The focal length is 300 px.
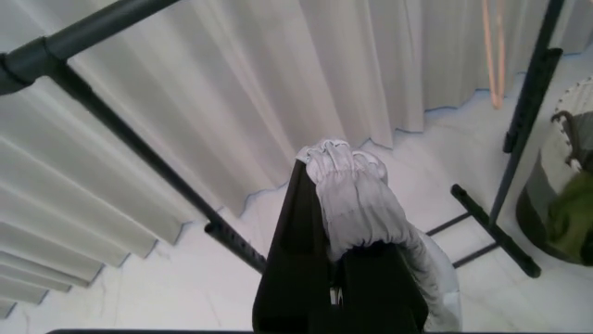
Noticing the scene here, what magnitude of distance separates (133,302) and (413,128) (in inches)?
63.01

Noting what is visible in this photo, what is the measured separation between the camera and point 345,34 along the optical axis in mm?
1079

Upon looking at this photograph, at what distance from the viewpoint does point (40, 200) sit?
1.16m

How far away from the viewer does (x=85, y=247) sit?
4.672 ft

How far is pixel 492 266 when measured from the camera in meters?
1.04

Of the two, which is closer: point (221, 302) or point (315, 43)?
point (315, 43)

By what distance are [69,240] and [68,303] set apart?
1.507 feet

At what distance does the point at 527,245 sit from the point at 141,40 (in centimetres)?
146.1

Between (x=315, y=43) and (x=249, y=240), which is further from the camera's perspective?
(x=249, y=240)

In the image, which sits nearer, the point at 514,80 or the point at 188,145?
the point at 188,145

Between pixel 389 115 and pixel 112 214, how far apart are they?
133.1 cm

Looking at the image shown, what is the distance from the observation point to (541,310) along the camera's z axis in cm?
93.0

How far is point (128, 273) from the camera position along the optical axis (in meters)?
1.55

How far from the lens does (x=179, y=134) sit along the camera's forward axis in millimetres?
1179

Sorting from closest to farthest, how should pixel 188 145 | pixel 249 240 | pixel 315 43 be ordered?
pixel 315 43 < pixel 188 145 < pixel 249 240

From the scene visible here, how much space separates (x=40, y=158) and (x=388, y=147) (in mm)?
1433

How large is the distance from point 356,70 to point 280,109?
0.34 meters

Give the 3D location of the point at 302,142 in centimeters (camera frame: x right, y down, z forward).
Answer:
(3.7, -11.7, 135.7)

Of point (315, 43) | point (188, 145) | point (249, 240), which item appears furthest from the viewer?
point (249, 240)

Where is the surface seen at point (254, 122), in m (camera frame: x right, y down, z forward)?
(-0.167, -0.193, 1.252)

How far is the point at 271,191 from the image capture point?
1.56 metres

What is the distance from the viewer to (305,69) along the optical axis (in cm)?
114.3

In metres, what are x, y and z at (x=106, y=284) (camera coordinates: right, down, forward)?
(-0.987, 0.608, 1.553)
